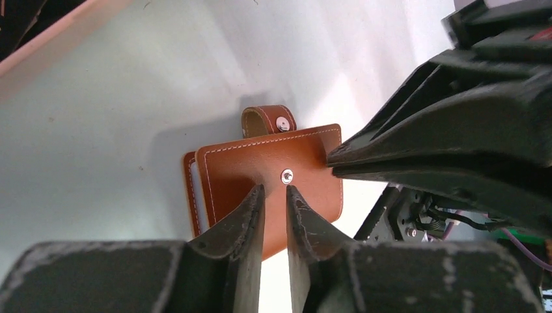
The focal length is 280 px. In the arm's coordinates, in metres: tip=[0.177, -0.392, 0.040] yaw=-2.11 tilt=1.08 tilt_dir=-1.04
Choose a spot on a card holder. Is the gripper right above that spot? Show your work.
Card holder: at (276, 158)
Spot straight below the gripper: (239, 186)
Gap right in the image ≈ 0.006 m
Gap up in the image ≈ 0.017 m
Image right, in the arm's axes = (cos(yaw), sin(yaw)) = (cos(-2.11), sin(-2.11)) = (-0.513, -0.858)
Image up, in the arm's axes = (-sin(yaw), cos(yaw)) = (0.858, -0.513)
Move = gap right × image right + gap up × image up = 0.006 × (-0.513, -0.858) + 0.017 × (0.858, -0.513) = (0.012, -0.014) m
New position = tip + move = (0.177, -0.392) + (0.012, -0.014) = (0.189, -0.406) m
Length of the move = √(0.012² + (-0.014)²) = 0.018 m
Lined up (within 0.02 m)? 0.018 < 0.02, so yes
